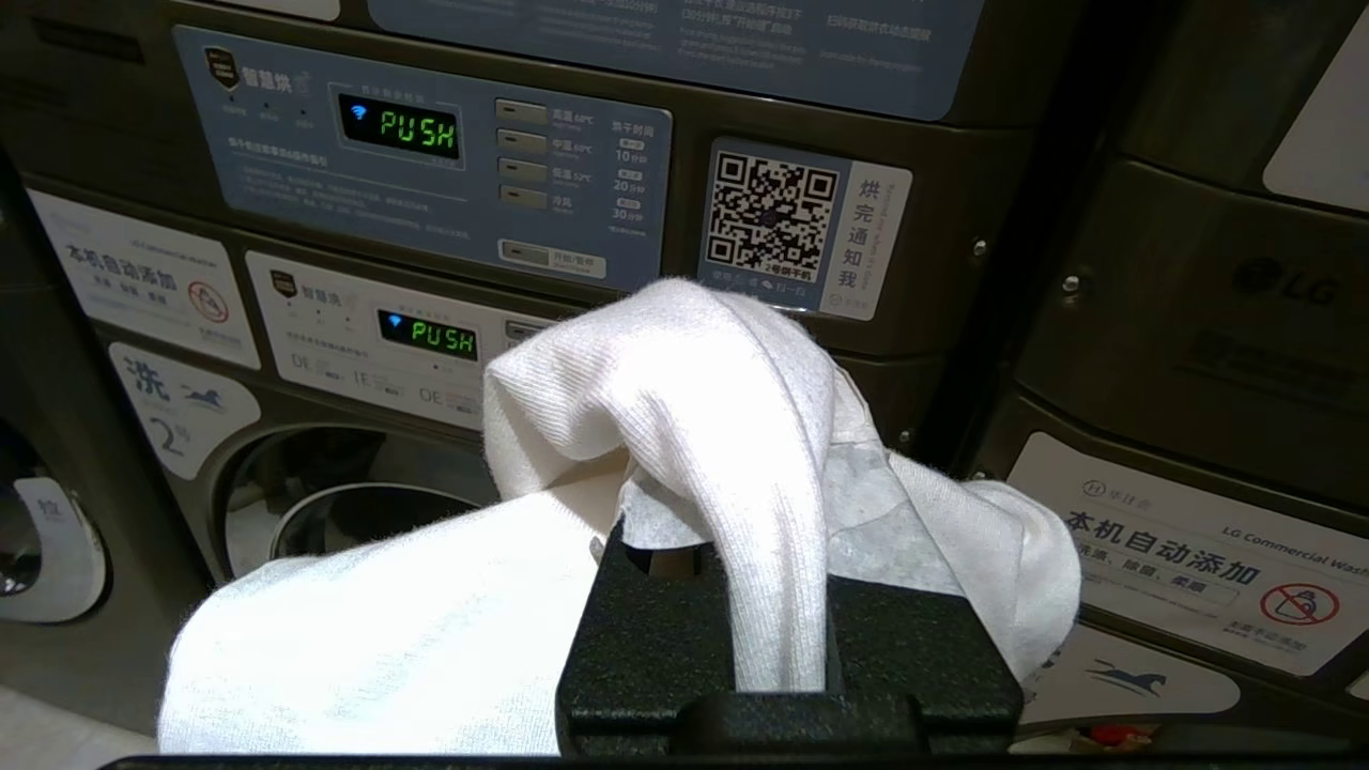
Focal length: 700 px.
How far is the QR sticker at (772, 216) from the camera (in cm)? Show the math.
Physical span: about 6.1 cm
Edge pixels: (712, 204), (829, 228)
Span in pixels = sqrt((829 - 712)^2 + (228 - 204)^2) = 119 px
Depth = focal length * physical span / span in pixels = 700 * 6.1 / 119 = 35.9 cm
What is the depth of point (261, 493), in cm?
62.6
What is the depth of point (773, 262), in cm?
37.2
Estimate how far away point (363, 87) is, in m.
0.36
